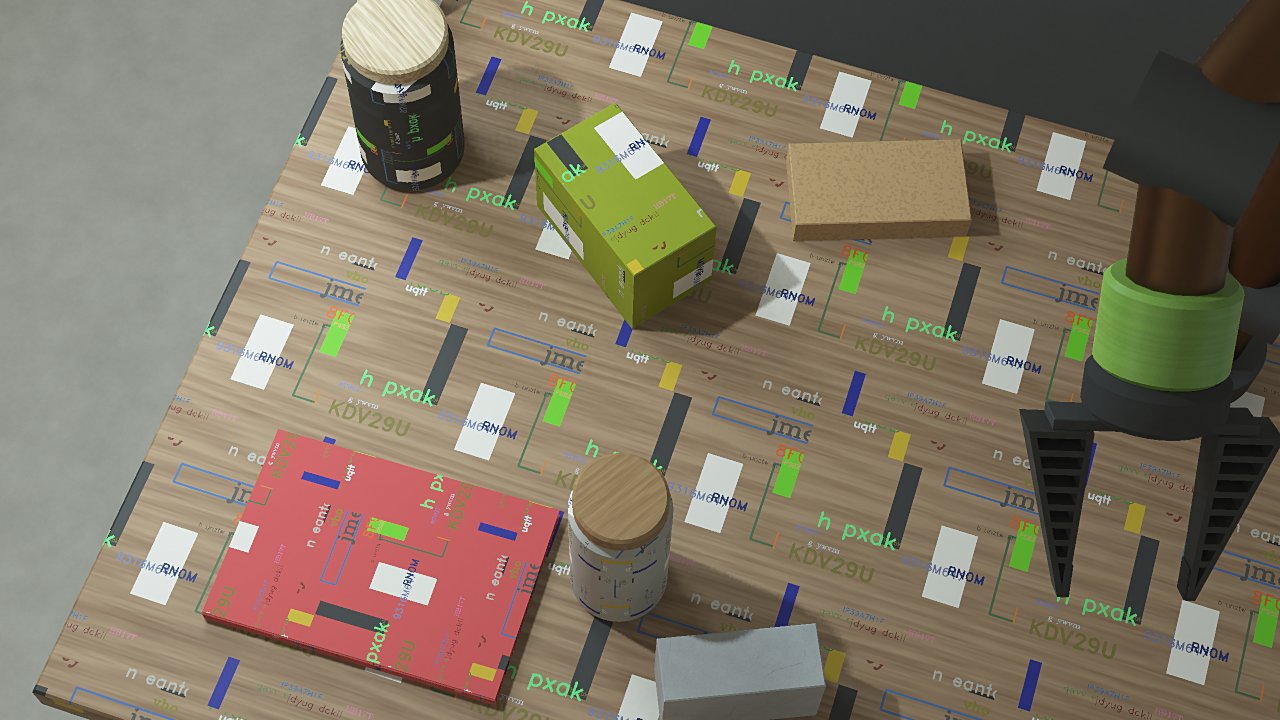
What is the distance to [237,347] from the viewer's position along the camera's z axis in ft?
4.644

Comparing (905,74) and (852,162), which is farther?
(905,74)

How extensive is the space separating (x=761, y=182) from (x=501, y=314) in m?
0.218

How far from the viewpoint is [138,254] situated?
2242mm

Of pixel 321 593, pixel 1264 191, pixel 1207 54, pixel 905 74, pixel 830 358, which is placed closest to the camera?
pixel 1207 54

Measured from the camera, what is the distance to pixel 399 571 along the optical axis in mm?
1334

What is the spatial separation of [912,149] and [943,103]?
0.225ft

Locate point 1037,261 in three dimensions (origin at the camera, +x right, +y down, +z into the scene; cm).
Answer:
(28.7, -7.1, 145.8)

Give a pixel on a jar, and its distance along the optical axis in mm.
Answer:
[619, 536], 1205 mm

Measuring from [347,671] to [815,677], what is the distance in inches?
12.03

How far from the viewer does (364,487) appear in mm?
1360

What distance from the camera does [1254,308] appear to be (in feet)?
4.245

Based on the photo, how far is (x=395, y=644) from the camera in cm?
131.2

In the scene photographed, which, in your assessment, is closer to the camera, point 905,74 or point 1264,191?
point 1264,191

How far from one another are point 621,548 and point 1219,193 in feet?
1.454

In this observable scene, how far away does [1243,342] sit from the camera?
1354 millimetres

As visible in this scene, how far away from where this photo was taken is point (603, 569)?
1242mm

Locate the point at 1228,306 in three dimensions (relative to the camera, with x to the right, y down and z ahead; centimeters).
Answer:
(27.6, -2.5, 94.9)

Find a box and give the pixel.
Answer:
(877, 190)
